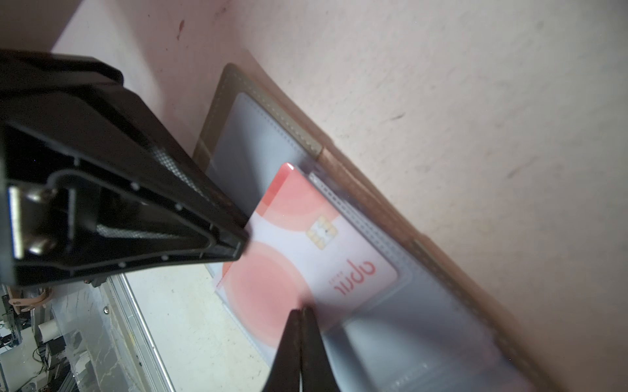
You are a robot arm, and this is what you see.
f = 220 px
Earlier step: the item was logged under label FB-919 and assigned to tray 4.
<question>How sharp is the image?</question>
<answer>Somewhat soft and blurry</answer>
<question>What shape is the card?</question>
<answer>The card is a rectangle with rounded corners.</answer>
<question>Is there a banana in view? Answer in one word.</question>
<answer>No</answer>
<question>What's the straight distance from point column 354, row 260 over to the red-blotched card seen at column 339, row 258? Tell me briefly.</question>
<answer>0.2 in or so.</answer>
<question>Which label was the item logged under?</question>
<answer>FB-919</answer>
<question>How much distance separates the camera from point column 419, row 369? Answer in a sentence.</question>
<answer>It's roughly 2.8 in from the lens.</answer>
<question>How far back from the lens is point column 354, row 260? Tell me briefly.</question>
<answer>About 3.0 in.</answer>
